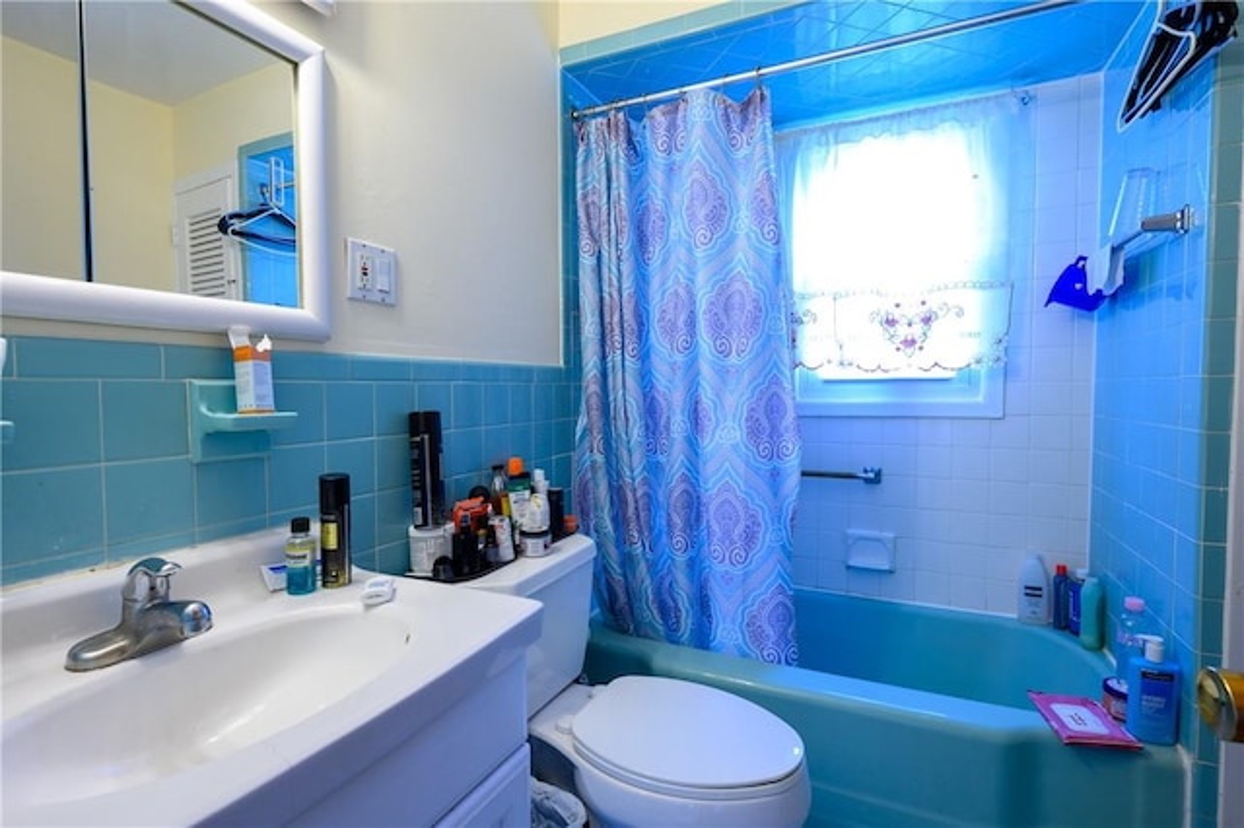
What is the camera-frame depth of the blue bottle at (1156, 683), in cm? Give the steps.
Edges: (1154, 635), (1152, 745)
Real span across the view ≈ 22.4 cm
Span in pixels = √((1154 - 1152)² + (745 - 635)²) = 110 px
Focal length ≈ 560 px
Depth = focal length · real span / span in pixels = 560 · 22.4 / 110 = 114.0 cm
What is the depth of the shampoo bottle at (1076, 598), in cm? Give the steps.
Edges: (1079, 568), (1071, 633)
Real span across the view ≈ 19.9 cm
Span in pixels = √((1079 - 1071)² + (633 - 568)²) = 65 px
Depth = focal length · real span / span in pixels = 560 · 19.9 / 65 = 171.4 cm
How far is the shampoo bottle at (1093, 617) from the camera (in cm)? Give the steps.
Edges: (1093, 575), (1091, 649)
Real span across the view ≈ 21.2 cm
Span in pixels = √((1093 - 1091)² + (649 - 575)²) = 74 px
Depth = focal length · real span / span in pixels = 560 · 21.2 / 74 = 160.4 cm
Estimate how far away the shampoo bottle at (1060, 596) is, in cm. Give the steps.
Edges: (1060, 563), (1060, 630)
Real span across the view ≈ 20.7 cm
Span in pixels = 630 - 563 = 67 px
Depth = focal length · real span / span in pixels = 560 · 20.7 / 67 = 173.0 cm
